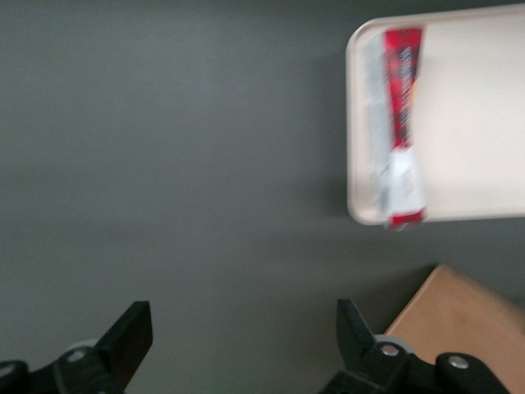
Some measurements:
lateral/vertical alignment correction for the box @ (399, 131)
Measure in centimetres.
16 cm to the right, then 10 cm up.
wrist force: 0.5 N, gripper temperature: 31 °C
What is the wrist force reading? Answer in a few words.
0.5 N
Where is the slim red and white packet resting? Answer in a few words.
On the pale tray
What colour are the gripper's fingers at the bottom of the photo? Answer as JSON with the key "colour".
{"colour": "black"}
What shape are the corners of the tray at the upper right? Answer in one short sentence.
The tray's visible corners are rounded.
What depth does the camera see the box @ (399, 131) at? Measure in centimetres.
About 34 cm.
